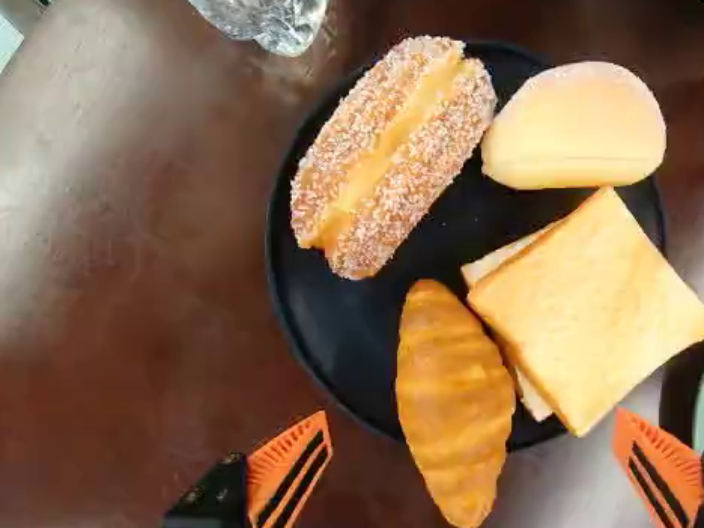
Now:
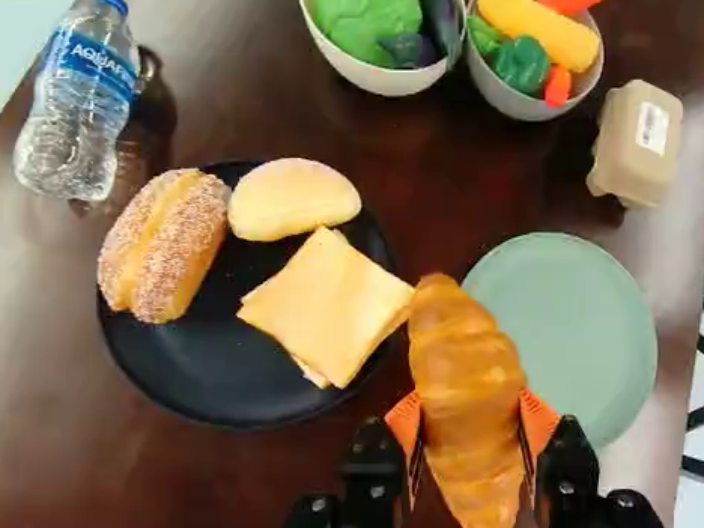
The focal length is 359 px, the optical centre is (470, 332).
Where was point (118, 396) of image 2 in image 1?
[271, 361]
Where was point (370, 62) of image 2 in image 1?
out of view
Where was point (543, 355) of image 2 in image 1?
out of view
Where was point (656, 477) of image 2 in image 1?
out of view
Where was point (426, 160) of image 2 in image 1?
out of view
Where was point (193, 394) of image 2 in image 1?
[370, 384]
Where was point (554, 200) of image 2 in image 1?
out of view
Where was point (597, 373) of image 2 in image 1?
out of view
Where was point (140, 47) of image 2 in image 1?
out of view
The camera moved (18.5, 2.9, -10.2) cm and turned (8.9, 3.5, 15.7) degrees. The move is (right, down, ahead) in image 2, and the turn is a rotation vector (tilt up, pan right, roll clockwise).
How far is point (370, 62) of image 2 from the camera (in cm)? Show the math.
In image 1: out of view, so can't triangulate
Depth: about 34.4 cm
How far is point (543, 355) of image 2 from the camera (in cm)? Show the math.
In image 1: out of view, so can't triangulate
Depth: about 40.4 cm
